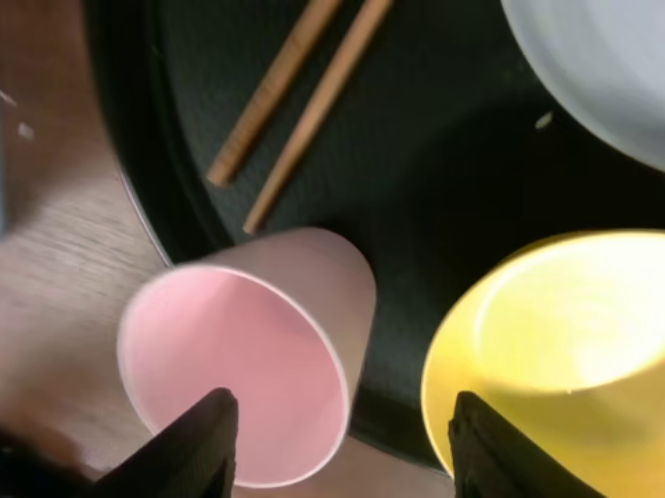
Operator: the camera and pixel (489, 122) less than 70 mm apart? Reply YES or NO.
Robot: NO.
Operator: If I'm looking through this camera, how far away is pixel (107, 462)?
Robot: 322 mm.
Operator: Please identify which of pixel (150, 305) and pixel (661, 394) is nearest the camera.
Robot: Pixel (150, 305).
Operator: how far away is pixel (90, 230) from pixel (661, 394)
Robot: 291 mm.
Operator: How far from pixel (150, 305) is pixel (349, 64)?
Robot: 117 mm.
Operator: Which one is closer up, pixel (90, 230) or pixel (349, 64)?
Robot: Pixel (349, 64).
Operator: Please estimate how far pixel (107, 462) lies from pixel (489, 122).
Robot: 335 mm.
